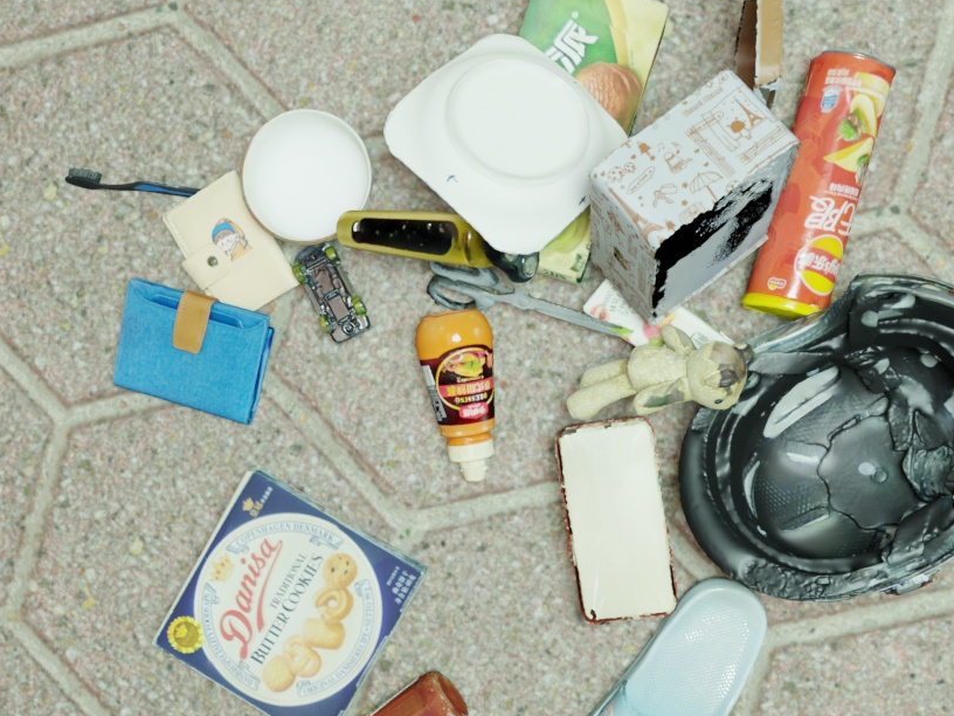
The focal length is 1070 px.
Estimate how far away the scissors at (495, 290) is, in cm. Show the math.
Edges: (427, 293), (629, 329)
Physical span across the line of sight ≈ 17.3 cm
Span in pixels = √((629 - 427)² + (329 - 293)²) = 205 px
Distance = focal length · physical span / span in pixels = 1070 · 17.3 / 205 = 90.3 cm
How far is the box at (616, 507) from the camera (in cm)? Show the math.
Edges: (601, 420), (632, 619)
Physical span across the line of sight ≈ 17.0 cm
Span in pixels = √((632 - 601)² + (619 - 420)²) = 201 px
Distance = focal length · physical span / span in pixels = 1070 · 17.0 / 201 = 90.5 cm
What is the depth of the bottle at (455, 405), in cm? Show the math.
Edges: (462, 309), (469, 481)
Physical span across the line of sight ≈ 14.9 cm
Span in pixels = √((469 - 462)² + (481 - 309)²) = 172 px
Distance = focal length · physical span / span in pixels = 1070 · 14.9 / 172 = 92.7 cm
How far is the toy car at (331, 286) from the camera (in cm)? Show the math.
Edges: (307, 245), (353, 337)
Physical span across the line of sight ≈ 9.0 cm
Span in pixels = √((353 - 307)² + (337 - 245)²) = 103 px
Distance = focal length · physical span / span in pixels = 1070 · 9.0 / 103 = 93.5 cm
